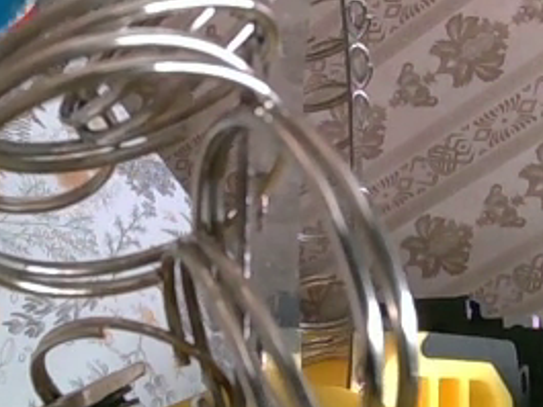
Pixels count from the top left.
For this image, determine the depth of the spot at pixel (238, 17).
I'd estimate 0.074 m.
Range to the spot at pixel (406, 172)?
Estimated at 0.770 m.
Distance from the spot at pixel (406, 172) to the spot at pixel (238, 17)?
My estimate is 0.709 m.
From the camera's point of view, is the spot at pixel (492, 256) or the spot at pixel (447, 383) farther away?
The spot at pixel (492, 256) lies farther out.
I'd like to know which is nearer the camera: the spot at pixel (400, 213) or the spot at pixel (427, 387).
The spot at pixel (427, 387), by the look of it.
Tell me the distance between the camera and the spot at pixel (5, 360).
About 0.502 m.
